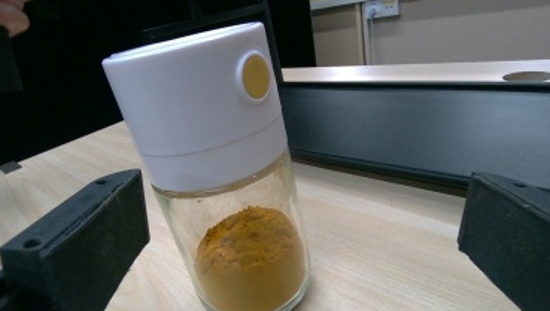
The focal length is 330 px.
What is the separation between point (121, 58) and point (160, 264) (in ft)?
0.472

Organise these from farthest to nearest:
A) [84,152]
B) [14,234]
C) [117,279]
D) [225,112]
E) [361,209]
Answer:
[84,152] > [14,234] > [361,209] > [225,112] > [117,279]

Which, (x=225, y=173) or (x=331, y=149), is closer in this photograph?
(x=225, y=173)

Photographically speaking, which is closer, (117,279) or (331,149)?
(117,279)

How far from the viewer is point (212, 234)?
0.405 ft

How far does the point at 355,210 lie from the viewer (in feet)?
0.693

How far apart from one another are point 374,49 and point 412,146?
5.132 ft

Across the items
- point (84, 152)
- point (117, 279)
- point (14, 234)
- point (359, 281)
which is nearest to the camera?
point (117, 279)

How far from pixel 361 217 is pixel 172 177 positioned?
13.1 centimetres

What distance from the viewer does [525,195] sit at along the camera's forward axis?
0.243 ft

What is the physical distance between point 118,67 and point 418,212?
0.178 m

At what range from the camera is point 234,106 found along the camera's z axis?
10.4 cm

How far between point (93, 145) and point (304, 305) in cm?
44.5

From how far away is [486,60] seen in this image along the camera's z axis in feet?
4.845

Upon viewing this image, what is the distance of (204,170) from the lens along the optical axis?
0.110m

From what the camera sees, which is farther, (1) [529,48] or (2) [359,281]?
(1) [529,48]

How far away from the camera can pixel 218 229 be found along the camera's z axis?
0.122 m

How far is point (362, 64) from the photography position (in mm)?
1738

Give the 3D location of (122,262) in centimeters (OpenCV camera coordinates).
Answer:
(-3.8, 2.7, 8.0)

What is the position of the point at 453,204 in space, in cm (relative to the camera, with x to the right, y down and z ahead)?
(10.8, 3.0, 19.6)

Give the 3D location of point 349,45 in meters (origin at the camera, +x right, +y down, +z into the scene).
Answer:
(0.397, -0.588, 1.733)

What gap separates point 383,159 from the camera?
0.847 ft

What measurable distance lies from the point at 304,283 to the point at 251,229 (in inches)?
1.91
